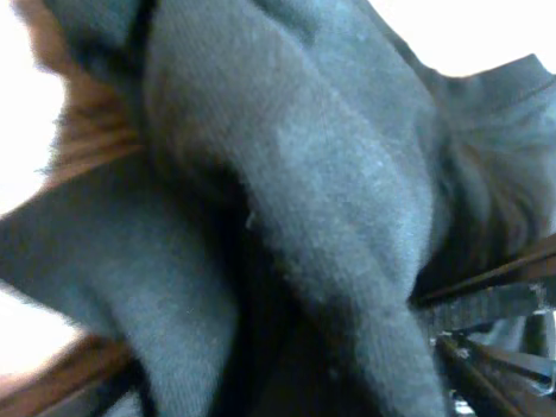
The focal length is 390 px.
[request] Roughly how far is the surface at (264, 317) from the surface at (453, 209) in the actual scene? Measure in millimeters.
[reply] 107 millimeters.
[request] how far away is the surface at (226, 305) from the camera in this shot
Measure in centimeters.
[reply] 8.7 centimeters.
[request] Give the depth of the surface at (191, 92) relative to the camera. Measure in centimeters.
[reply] 7.7 centimeters.
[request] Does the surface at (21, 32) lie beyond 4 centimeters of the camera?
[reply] Yes.
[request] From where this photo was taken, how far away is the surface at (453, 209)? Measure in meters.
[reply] 0.158 meters.
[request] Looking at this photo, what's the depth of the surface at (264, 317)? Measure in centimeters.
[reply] 8.9 centimeters.
